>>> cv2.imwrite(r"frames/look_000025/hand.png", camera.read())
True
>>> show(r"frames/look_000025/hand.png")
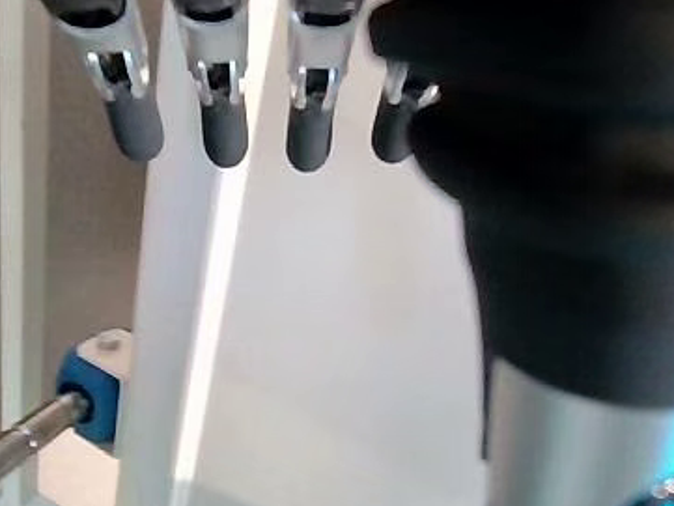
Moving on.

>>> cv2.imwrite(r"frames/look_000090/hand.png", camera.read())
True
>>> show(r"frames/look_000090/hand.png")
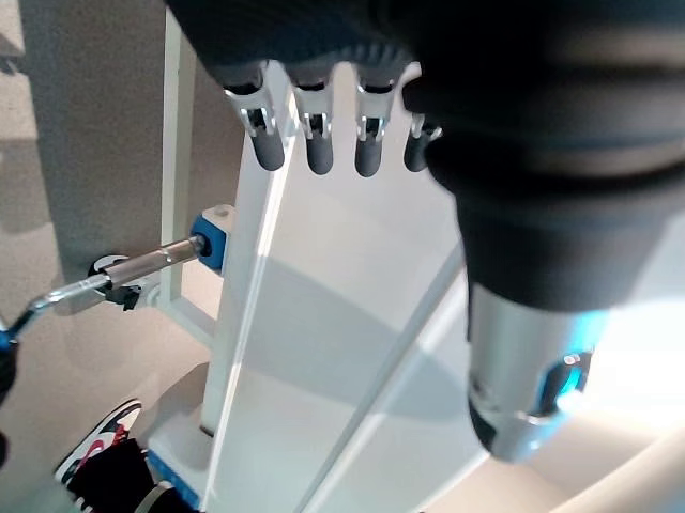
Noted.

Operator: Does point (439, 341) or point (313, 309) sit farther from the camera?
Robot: Point (313, 309) sits farther back.
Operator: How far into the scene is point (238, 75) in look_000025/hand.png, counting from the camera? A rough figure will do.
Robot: It's roughly 0.17 m from the lens.
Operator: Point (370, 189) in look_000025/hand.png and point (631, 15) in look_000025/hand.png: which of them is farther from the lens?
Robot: It's point (370, 189) in look_000025/hand.png.
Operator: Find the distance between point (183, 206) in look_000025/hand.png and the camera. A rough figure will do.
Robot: Roughly 0.25 m from the viewpoint.
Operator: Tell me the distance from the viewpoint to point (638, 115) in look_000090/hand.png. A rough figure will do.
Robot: Maybe 0.04 m.
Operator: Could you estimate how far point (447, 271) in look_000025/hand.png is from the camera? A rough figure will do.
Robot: 0.18 m.
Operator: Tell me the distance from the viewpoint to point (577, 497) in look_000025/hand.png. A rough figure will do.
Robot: 0.06 m from the camera.
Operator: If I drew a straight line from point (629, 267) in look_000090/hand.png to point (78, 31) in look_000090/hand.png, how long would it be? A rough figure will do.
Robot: Roughly 0.61 m.
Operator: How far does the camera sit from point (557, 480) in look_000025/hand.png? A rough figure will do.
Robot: About 0.06 m from the camera.
